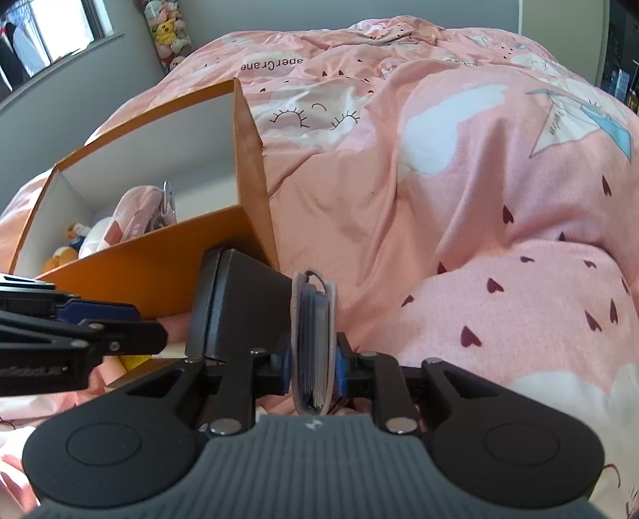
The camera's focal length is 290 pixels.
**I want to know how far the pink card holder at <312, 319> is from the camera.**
12.6 centimeters.

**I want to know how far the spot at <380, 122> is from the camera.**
37.4 centimeters.

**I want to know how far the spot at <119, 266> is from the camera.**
19.9 centimeters.

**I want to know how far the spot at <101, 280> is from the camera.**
20.7 centimeters.

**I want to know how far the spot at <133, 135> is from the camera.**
30.9 centimeters.

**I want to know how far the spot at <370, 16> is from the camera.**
142.4 centimeters.

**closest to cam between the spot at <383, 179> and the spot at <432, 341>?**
The spot at <432, 341>.

